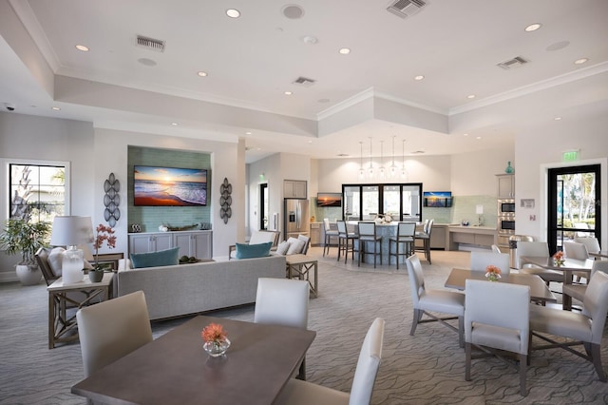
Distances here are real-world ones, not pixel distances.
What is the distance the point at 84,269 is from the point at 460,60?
6172 millimetres

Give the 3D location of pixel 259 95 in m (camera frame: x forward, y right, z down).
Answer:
(6.54, -0.93, -2.26)

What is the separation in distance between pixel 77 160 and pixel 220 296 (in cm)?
527

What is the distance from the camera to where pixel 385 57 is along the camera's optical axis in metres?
4.89

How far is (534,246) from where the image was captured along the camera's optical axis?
201 inches

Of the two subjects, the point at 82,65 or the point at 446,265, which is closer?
the point at 82,65

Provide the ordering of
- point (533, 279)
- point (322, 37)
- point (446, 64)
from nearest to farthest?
1. point (533, 279)
2. point (322, 37)
3. point (446, 64)

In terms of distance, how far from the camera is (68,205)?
22.2 feet

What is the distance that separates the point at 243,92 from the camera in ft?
21.0

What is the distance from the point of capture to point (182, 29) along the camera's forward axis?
412cm

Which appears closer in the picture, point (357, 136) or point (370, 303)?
point (370, 303)

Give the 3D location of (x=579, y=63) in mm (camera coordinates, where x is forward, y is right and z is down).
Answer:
(5082, 4530, -2285)

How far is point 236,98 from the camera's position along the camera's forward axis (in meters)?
6.73

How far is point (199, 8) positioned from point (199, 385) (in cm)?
392

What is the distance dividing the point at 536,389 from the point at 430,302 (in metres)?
1.13

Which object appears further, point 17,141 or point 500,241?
point 500,241

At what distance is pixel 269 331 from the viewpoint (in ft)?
6.67

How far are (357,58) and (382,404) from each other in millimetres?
4622

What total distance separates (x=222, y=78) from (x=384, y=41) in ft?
9.62

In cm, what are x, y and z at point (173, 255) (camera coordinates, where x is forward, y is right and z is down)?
(403, -170, 69)

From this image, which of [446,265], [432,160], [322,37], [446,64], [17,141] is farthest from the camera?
[432,160]

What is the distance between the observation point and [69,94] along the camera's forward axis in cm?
543

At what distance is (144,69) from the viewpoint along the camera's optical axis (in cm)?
534
